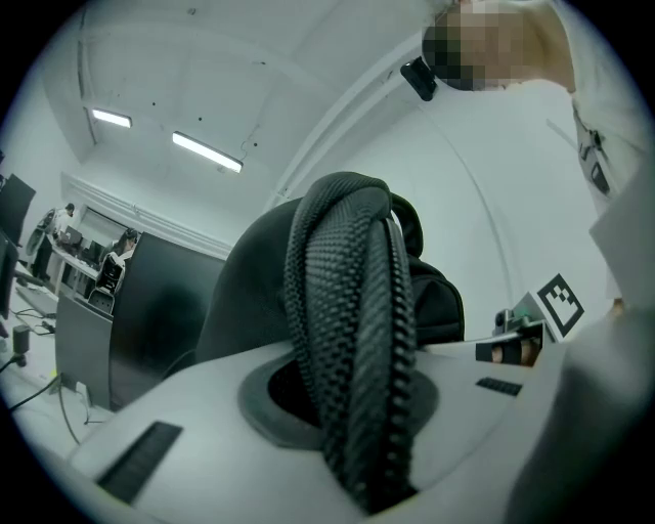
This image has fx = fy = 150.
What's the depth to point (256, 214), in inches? 109.6
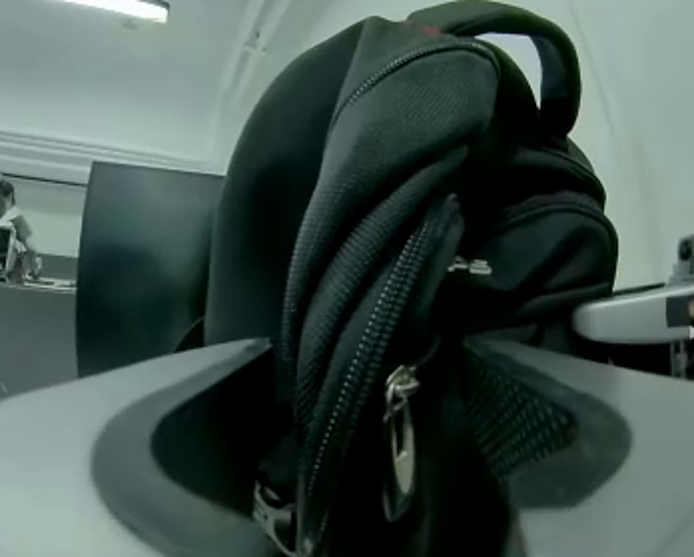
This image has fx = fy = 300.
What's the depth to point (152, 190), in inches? 16.1
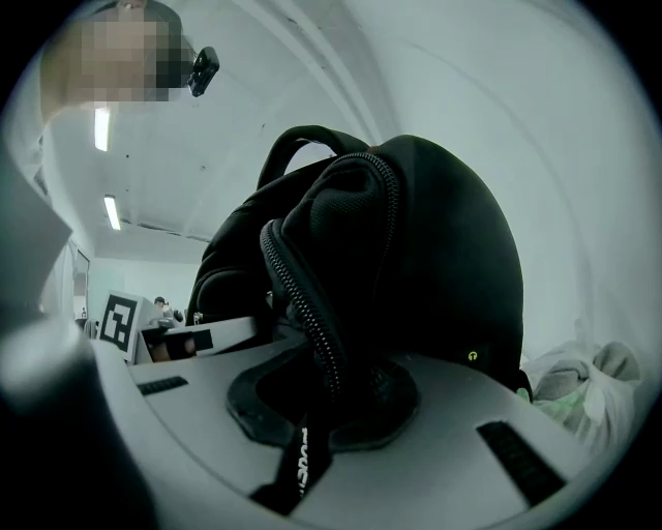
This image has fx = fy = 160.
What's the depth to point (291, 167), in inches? 94.5
